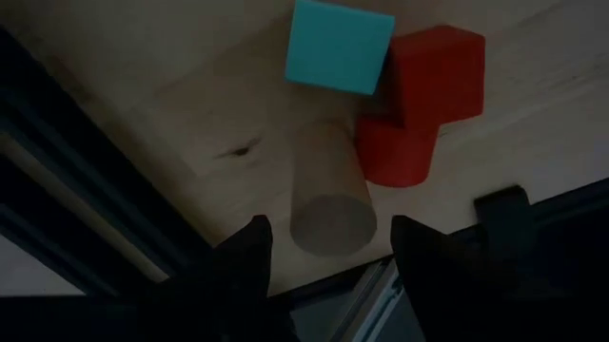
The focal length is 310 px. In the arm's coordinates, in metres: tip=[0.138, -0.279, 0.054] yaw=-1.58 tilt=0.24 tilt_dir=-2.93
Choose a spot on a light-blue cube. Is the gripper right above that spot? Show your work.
Light-blue cube: at (339, 47)
Where the gripper would land: (335, 228)
Gap right in the picture ≈ 0.004 m
Gap up in the picture ≈ 0.053 m
Picture right, in the arm's axes = (cos(yaw), sin(yaw)) = (cos(-1.58), sin(-1.58)) = (-0.009, -1.000)
Picture up, in the arm's axes = (-sin(yaw), cos(yaw)) = (1.000, -0.009)
Move = gap right × picture right + gap up × picture up = 0.004 × (-0.009, -1.000) + 0.053 × (1.000, -0.009) = (0.053, -0.004) m
Goal = tip + move = (0.138, -0.279) + (0.053, -0.004) = (0.191, -0.283) m
Length of the move = √(0.053² + (-0.004)²) = 0.053 m
Lined up (within 0.02 m)? 0.053 ≥ 0.02, so no
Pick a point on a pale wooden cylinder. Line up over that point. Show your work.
Pale wooden cylinder: at (331, 205)
Where the gripper would land: (335, 228)
Gap right in the picture ≈ -0.002 m
Gap up in the picture ≈ 0.014 m
Picture right, in the arm's axes = (cos(yaw), sin(yaw)) = (cos(-1.58), sin(-1.58)) = (-0.009, -1.000)
Picture up, in the arm's axes = (-sin(yaw), cos(yaw)) = (1.000, -0.009)
Move = gap right × picture right + gap up × picture up = -0.002 × (-0.009, -1.000) + 0.014 × (1.000, -0.009) = (0.014, 0.002) m
Goal = tip + move = (0.138, -0.279) + (0.014, 0.002) = (0.152, -0.277) m
Length of the move = √(0.014² + 0.002²) = 0.014 m
Lined up to begin with (within 0.02 m)? 0.014 < 0.02, so yes
